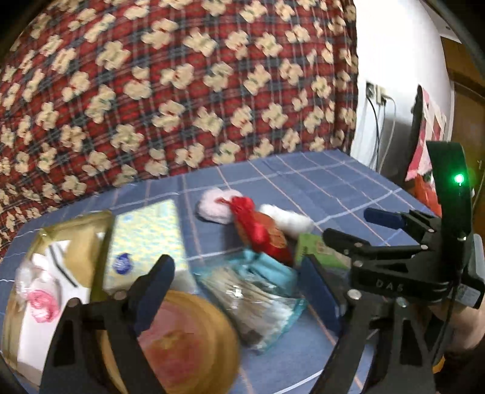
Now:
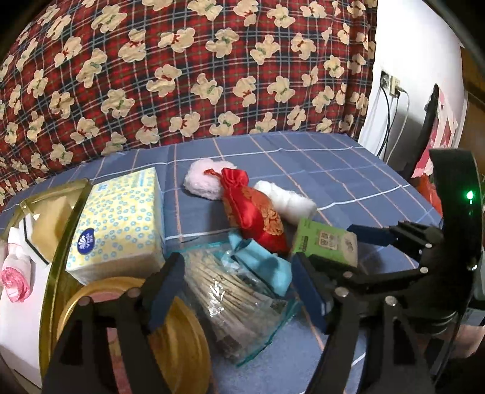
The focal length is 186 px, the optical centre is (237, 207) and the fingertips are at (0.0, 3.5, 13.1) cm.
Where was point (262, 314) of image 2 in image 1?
[277, 311]
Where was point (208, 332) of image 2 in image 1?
[234, 328]
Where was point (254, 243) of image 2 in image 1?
[265, 256]
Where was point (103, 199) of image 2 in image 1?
[132, 228]
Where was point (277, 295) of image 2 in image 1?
[287, 295]
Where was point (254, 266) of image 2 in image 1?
[266, 274]
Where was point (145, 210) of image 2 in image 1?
[174, 236]
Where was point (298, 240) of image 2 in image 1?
[299, 250]
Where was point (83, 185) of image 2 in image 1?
[107, 216]
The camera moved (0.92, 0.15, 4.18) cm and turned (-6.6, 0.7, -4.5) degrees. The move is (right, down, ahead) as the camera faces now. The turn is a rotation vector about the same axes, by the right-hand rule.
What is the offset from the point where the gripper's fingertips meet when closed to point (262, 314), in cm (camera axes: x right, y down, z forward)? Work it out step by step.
Same point in image 1: (277, 311)
Lens distortion: too large to triangulate
Depth ≈ 11.6 cm
Right of the camera ≈ 1.8 cm
Down from the camera ≈ 7.7 cm
Offset = (right, down, depth) − fingertips = (1.8, 7.7, 11.6) − (0.0, 3.5, 13.1) = (1.8, 4.2, -1.5) cm
Is that point where the fingertips would close? no
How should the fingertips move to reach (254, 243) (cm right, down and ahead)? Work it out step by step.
Same point in image 1: (265, 256)
Lens distortion: small
With the camera's turn undone = (265, 256) rotated by (6.6, -0.7, 4.5) degrees = (259, 236)
Shift in y = 236 − 243 = -7 px, too small to triangulate
Depth ≈ 13.9 cm
Right of the camera = (x − centre x) × depth ÷ focal length = (254 − 237) × 13.9 ÷ 186 = 1.3 cm
Down from the camera = (y − centre y) × depth ÷ focal length = (243 − 207) × 13.9 ÷ 186 = 2.7 cm
Offset = (right, down, depth) − fingertips = (1.3, 2.7, 13.9) − (0.0, 3.5, 13.1) = (1.3, -0.8, 0.8) cm
Is that point where the fingertips would close? maybe
